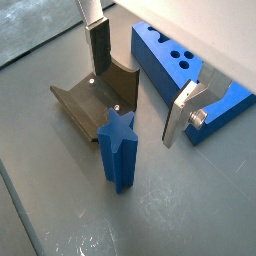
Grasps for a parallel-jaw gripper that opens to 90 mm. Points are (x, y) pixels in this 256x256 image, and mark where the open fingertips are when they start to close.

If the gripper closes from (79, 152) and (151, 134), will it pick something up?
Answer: Yes

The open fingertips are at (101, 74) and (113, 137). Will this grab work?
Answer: No

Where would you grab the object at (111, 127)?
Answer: [[90, 149], [143, 144]]

